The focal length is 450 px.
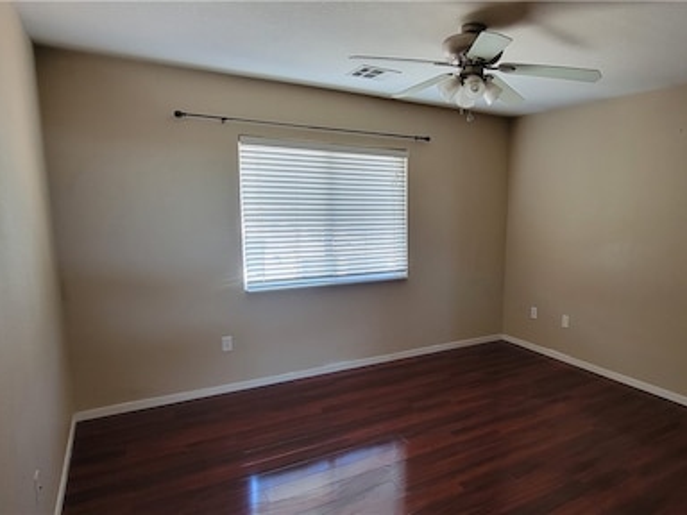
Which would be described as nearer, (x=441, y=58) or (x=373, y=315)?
(x=441, y=58)

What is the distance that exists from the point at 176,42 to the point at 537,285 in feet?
11.5

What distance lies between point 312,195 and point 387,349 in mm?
1541

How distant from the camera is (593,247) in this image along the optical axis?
3.57 m

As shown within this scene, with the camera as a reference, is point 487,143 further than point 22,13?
Yes

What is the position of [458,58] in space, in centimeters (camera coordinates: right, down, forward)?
(58, -99, 216)

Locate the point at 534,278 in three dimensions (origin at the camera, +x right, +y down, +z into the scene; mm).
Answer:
(1905, 205, 4209)

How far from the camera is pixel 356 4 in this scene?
2003 millimetres

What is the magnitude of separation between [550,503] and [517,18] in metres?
2.34

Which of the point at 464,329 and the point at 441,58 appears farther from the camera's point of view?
the point at 464,329

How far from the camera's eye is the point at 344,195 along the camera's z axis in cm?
378

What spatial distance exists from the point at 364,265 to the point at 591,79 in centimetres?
234

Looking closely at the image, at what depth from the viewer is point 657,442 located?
2.47 m

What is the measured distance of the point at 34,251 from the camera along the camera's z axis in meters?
2.32

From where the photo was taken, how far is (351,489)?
232cm

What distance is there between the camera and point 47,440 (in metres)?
2.18

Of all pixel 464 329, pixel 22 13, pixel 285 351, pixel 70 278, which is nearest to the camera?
pixel 22 13

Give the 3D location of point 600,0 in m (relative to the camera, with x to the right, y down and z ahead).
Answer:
(1.10, -1.10, 1.76)

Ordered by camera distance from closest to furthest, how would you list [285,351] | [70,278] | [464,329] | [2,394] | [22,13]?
[2,394], [22,13], [70,278], [285,351], [464,329]

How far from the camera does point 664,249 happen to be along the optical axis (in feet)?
9.88

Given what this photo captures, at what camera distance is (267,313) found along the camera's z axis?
144 inches

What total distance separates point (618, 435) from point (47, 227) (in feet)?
11.7

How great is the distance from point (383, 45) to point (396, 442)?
2.31 m
